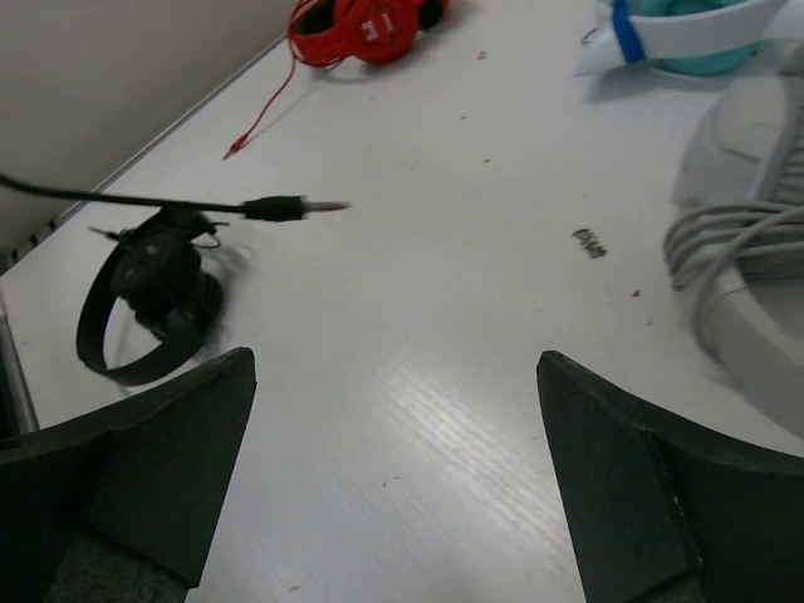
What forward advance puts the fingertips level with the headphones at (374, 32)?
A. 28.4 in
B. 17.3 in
B
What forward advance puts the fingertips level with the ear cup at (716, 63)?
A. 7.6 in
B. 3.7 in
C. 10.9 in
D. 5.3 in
C
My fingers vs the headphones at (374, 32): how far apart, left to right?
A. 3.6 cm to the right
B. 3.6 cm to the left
B
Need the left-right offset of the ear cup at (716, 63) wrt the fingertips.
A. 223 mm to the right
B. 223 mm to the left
A
